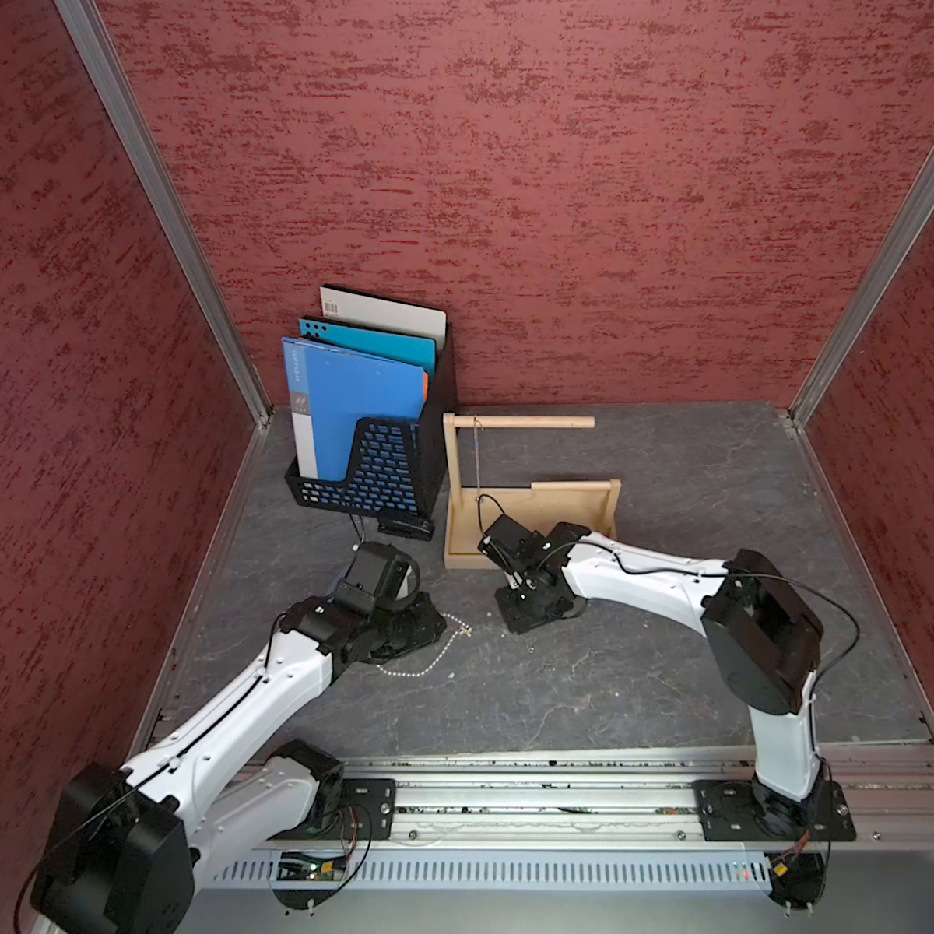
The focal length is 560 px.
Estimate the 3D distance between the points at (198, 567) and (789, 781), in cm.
98.6
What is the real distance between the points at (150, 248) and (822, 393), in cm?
128.5
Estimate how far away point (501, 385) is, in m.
1.22
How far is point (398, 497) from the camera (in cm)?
99.5
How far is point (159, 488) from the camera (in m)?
0.90
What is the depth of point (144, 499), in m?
0.87
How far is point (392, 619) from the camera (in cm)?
69.4
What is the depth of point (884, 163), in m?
0.87
